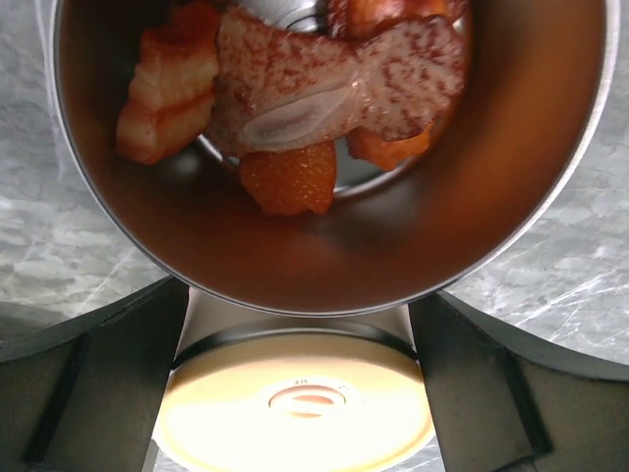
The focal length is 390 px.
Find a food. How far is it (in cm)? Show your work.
Position in the image: (289, 182)
Edges: (246, 189), (335, 176)
Apparent span = sqrt((335 - 246)**2 + (189 - 176)**2) = 90 px
Actual span ~ 3.2 cm
Depth = focal length * actual span / apparent span = 390 * 3.2 / 90 = 13.9 cm
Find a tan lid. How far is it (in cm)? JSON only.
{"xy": [289, 402], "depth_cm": 14.2}
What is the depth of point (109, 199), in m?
0.091
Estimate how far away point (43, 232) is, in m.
0.175
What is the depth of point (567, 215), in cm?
18.4
